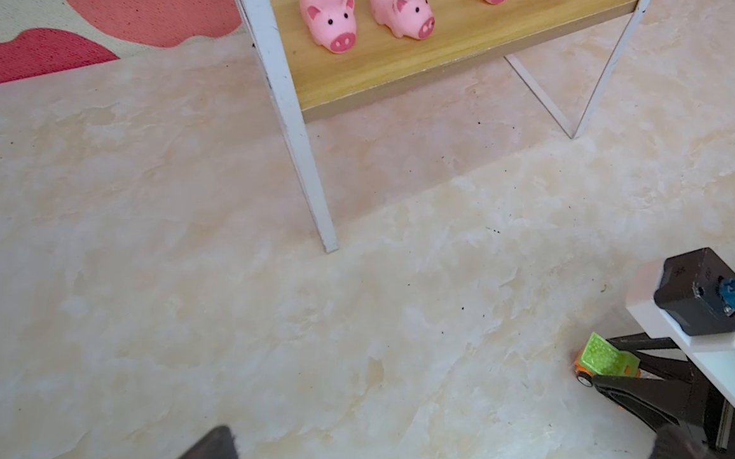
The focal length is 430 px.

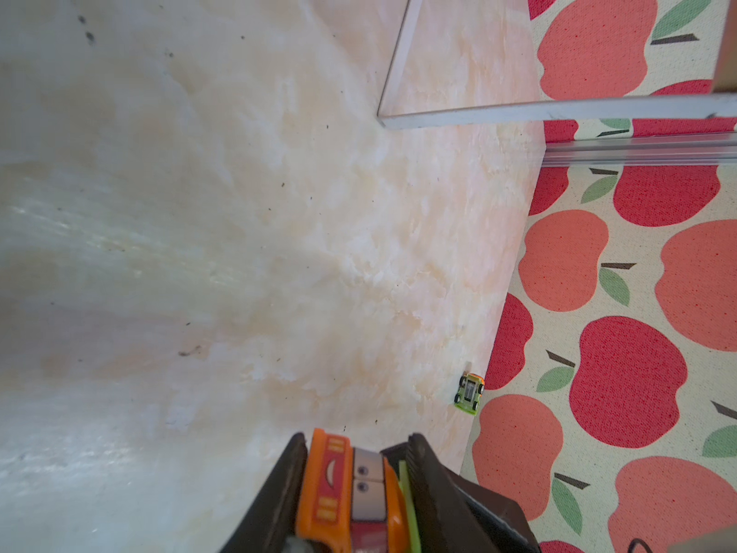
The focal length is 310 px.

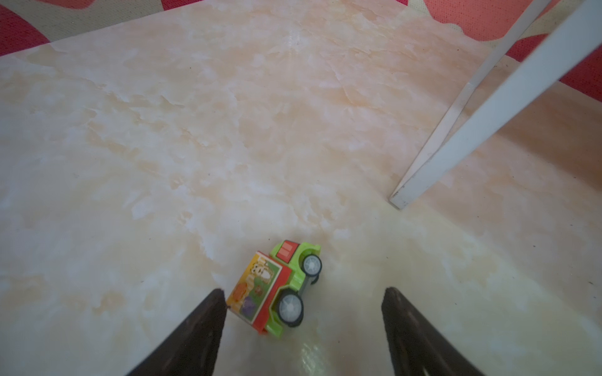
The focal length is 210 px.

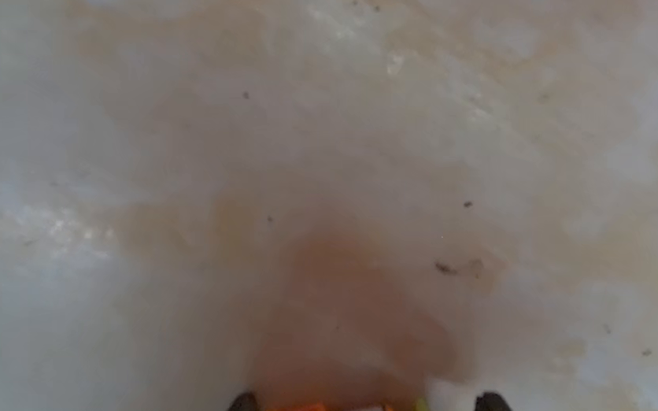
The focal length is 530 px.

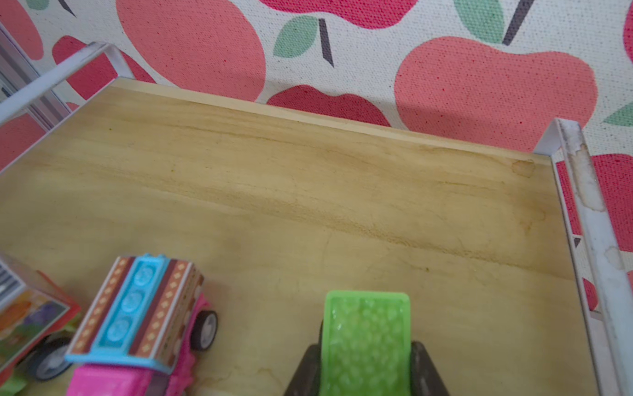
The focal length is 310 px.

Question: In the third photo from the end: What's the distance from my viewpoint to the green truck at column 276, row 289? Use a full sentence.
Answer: The green truck at column 276, row 289 appears at a camera distance of 10.9 cm.

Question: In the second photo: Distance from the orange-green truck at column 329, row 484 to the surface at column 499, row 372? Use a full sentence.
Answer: As the crow flies, the surface at column 499, row 372 to the orange-green truck at column 329, row 484 is 59.5 cm.

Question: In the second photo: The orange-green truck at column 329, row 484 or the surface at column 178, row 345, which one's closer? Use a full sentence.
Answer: Comparing the surface at column 178, row 345 with the orange-green truck at column 329, row 484, the nearer to the camera is the orange-green truck at column 329, row 484.

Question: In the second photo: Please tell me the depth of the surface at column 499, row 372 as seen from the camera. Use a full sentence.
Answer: Along the camera's viewing axis, the surface at column 499, row 372 is 59.9 cm out.

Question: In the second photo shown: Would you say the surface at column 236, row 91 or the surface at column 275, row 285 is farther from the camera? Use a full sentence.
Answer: For the surface at column 236, row 91 versus the surface at column 275, row 285, the deeper object is the surface at column 275, row 285.

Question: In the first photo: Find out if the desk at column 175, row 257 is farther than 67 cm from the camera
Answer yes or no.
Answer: No.

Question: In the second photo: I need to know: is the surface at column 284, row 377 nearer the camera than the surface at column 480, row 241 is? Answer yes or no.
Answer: Yes.

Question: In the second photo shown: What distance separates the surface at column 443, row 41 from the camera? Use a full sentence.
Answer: Looking through the camera, the surface at column 443, row 41 is about 24.4 cm away.

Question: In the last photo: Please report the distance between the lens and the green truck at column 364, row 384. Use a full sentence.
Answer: Along the camera's viewing axis, the green truck at column 364, row 384 is 8.2 cm out.

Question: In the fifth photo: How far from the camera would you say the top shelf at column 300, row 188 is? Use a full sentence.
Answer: The distance from the camera to the top shelf at column 300, row 188 is 16.7 cm.

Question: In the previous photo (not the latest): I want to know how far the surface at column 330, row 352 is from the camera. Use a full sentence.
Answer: From the lens, the surface at column 330, row 352 is about 10.1 cm away.

